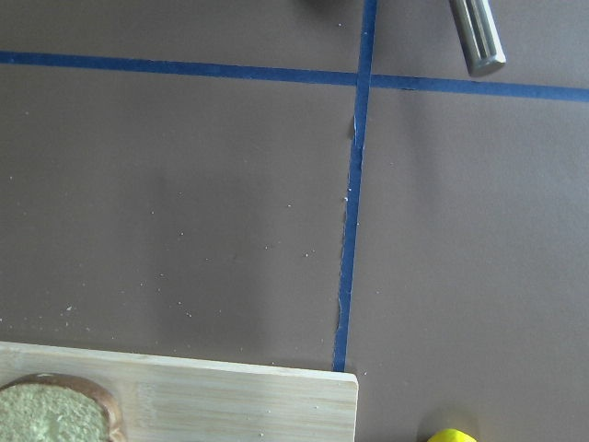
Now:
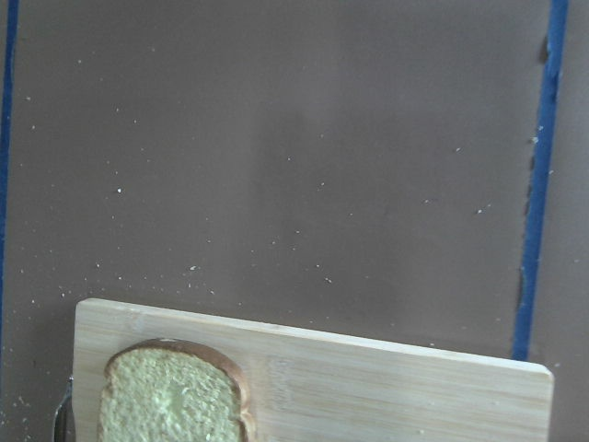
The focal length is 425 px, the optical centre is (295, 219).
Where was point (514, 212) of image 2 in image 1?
[332, 255]
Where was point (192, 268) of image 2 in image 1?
[69, 308]
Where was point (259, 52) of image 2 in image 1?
[123, 121]
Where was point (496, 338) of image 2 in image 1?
[322, 355]
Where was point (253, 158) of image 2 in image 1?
[121, 212]
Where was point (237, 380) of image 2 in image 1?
[106, 406]
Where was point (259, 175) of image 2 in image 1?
[127, 226]
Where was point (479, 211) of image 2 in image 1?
[306, 255]
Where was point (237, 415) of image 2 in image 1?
[107, 435]
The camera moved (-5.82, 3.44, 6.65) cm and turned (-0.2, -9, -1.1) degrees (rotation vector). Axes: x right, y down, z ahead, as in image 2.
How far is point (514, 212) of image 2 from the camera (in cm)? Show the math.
Match in image 1: (332, 255)
Lens distortion: small
Corrected for the turn = (332, 255) rotated by (0.2, 9, 1.1) degrees = (400, 256)
Parallax in x = 400 − 514 = -114 px
Pixels from centre = 400 − 295 = 105 px
Depth = (focal length × move right − pixels from centre × move ahead) / parallax = (425 × (-5.82) − 105 × 6.65) / (-114) = (-2473.5 − 698.25) / (-114) = -3171.75 / (-114) = 27.8 cm
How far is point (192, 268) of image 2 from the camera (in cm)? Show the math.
Match in image 1: (69, 308)
Lens distortion: small
Corrected for the turn = (69, 308) rotated by (0.2, 9, 1.1) degrees = (147, 297)
Parallax in x = 147 − 192 = -45 px
Pixels from centre = 147 − 295 = -148 px
Depth = (focal length × move right − pixels from centre × move ahead) / parallax = (425 × (-5.82) − (-148) × 6.65) / (-45) = (-2473.5 − (-984.2)) / (-45) = -1489.3 / (-45) = 33.1 cm
